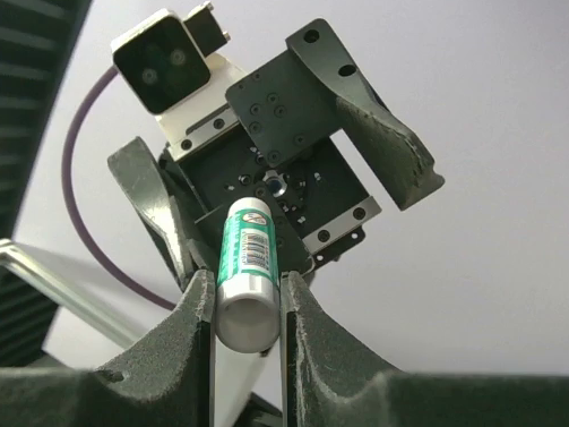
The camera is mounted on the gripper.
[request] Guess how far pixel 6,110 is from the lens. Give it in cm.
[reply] 246.1 cm.
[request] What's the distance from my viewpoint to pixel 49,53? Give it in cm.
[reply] 254.4 cm.
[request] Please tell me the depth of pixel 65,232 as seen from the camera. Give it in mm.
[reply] 861 mm.
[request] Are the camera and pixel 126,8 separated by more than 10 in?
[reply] Yes.
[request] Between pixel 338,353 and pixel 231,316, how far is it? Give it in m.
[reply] 0.045 m.
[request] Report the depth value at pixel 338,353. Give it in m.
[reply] 0.095 m.
